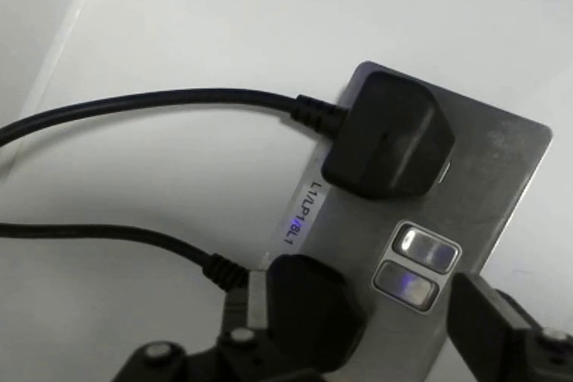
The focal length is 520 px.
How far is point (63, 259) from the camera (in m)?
0.282
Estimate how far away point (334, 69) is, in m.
0.239
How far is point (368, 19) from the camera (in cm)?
23.6
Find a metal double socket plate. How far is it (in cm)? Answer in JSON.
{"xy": [340, 228], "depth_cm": 23.2}
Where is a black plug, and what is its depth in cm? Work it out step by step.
Position in the image: (384, 163)
Edge pixels: (370, 199), (418, 82)
Span in pixels = √((418 - 370)² + (199 - 82)²) = 126 px
Real span ≈ 4.8 cm
Distance = focal length × real span / span in pixels = 520 × 4.8 / 126 = 19.8 cm
